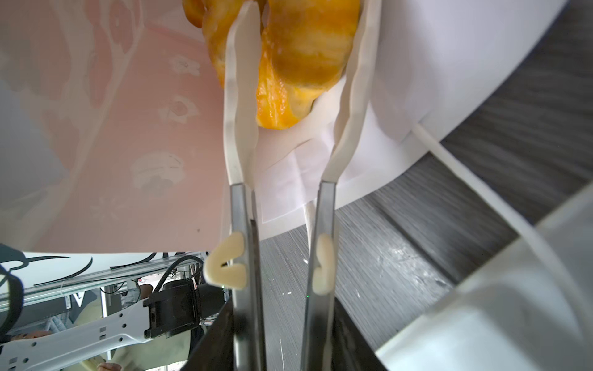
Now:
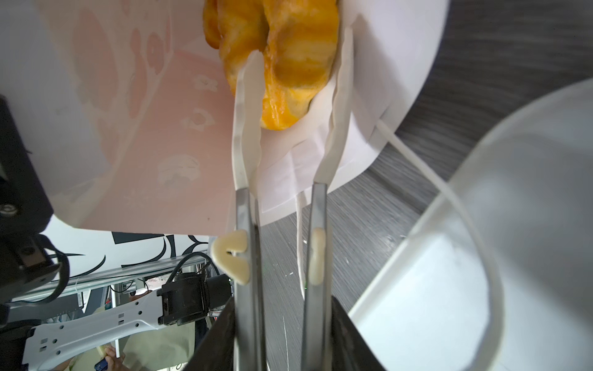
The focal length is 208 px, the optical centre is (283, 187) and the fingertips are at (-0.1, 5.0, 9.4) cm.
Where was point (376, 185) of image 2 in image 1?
[401, 208]
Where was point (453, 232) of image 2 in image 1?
[527, 292]
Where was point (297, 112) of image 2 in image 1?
[300, 112]
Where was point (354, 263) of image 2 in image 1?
[367, 299]
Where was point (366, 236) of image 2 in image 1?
[385, 270]
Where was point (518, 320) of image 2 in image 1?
out of view
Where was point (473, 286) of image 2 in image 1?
out of view
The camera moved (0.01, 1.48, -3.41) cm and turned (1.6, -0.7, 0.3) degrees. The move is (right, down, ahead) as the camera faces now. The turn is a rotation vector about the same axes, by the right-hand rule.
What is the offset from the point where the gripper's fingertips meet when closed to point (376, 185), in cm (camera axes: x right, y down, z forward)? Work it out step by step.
Same point in image 1: (401, 208)
Lens distortion: small
Without the rotation = (401, 208) rotated by (-1.6, 0.7, -0.3) degrees = (405, 213)
Shift in x = 405 - 376 = 29 px
Pixels from centre = 405 - 283 = 122 px
Depth = (focal length * move right - pixels from centre * move ahead) / shift = (208 * 0.01 - 122 * (-3.41)) / 29 = (2.08 - (-416.02)) / 29 = 418.1 / 29 = 14.4 cm
Right of the camera = (x - centre x) * depth / focal length = (376 - 283) * 14.4 / 208 = 6.4 cm
Down from the camera = (y - centre y) * depth / focal length = (185 - 187) * 14.4 / 208 = -0.1 cm
From the fingertips = (right, down, depth) - fingertips = (6.4, -0.1, 14.4) - (-0.1, 5.0, 9.4) = (6.5, -5.1, 5.0) cm
If I closed now, would that point be between the fingertips? no
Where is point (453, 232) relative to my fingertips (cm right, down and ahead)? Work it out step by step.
Same point in image 1: (527, 292)
Lens distortion: small
Without the rotation = (527, 292) rotated by (-1.6, 0.7, -0.3) degrees = (537, 300)
Shift in x = 537 - 453 = 84 px
Pixels from centre = 537 - 283 = 254 px
Depth = (focal length * move right - pixels from centre * move ahead) / shift = (208 * 0.01 - 254 * (-3.41)) / 84 = (2.08 - (-866.14)) / 84 = 868.22 / 84 = 10.3 cm
Right of the camera ~ 8.5 cm
Down from the camera ~ 2.1 cm
From the fingertips = (right, down, depth) - fingertips = (8.5, 2.1, 10.3) - (-0.1, 5.0, 9.4) = (8.6, -2.9, 0.9) cm
If I closed now, would that point be between the fingertips? no
